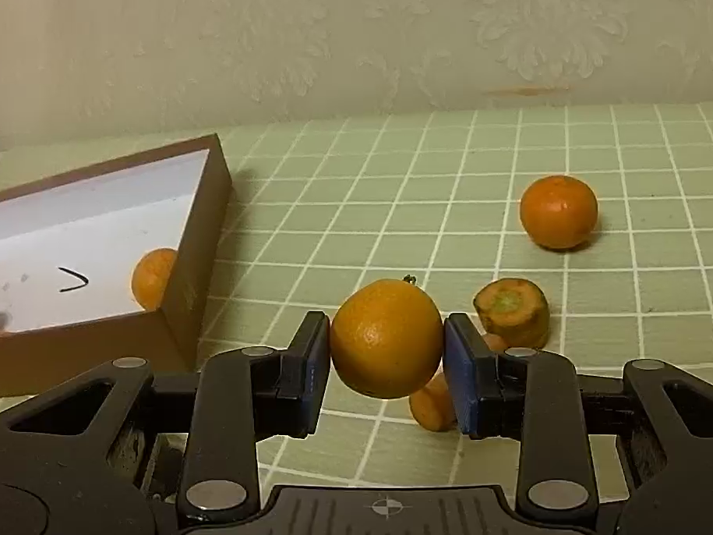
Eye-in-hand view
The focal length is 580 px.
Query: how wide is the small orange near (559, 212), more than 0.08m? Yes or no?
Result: no
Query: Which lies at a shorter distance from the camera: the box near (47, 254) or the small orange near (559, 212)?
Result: small orange
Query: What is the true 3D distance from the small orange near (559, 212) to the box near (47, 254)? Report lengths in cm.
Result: 38.3
